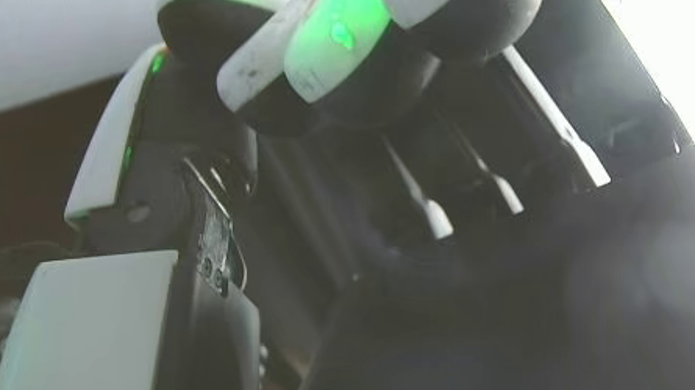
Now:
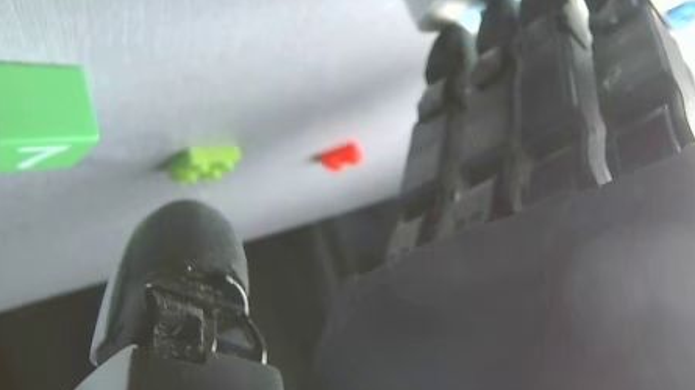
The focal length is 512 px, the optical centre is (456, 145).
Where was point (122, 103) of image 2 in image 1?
out of view
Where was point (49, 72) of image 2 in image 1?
out of view
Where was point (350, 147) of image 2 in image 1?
out of view
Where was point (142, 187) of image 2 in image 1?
out of view
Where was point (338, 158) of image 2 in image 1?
out of view
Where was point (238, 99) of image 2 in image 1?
out of view
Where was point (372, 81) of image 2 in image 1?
out of view
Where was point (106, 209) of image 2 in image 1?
out of view
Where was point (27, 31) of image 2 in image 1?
out of view
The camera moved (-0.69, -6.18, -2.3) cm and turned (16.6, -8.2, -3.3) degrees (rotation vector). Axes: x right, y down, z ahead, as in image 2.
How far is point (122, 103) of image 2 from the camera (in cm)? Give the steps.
Same point in image 1: out of view, so can't triangulate
Estimated depth ≈ 22.7 cm
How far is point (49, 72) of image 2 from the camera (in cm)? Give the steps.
Same point in image 1: out of view, so can't triangulate
Estimated depth ≈ 17.7 cm
